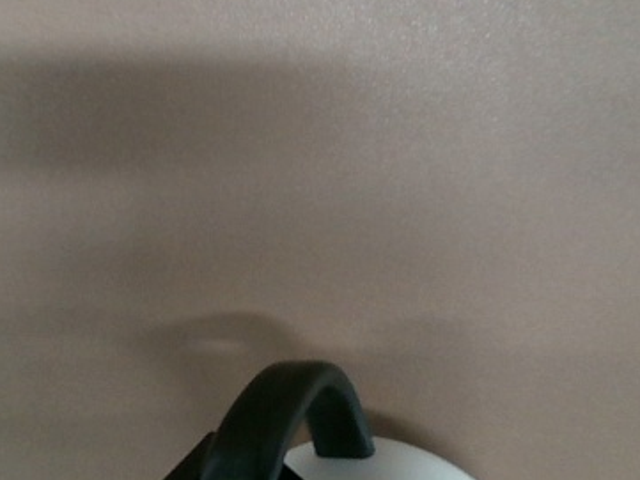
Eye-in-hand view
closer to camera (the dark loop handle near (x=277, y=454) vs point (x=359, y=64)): The dark loop handle near (x=277, y=454)
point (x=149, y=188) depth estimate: 0.190 m
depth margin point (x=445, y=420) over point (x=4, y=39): 0.036 m
